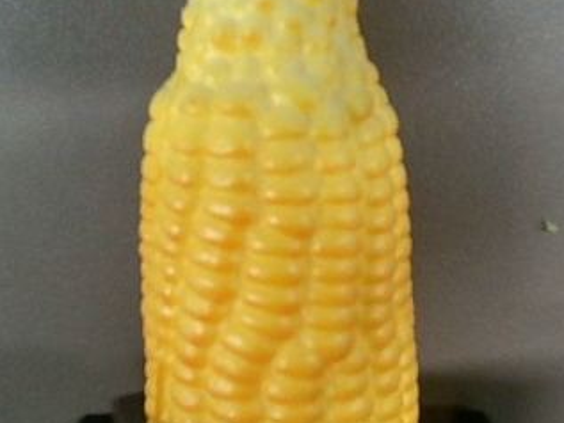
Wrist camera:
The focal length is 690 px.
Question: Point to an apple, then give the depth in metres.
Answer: Can't see any apple.

Question: At which pixel can you see the cob, and how far away, in metres?
Answer: [278, 287], 0.105 meters

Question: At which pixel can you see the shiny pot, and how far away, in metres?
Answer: Not visible.

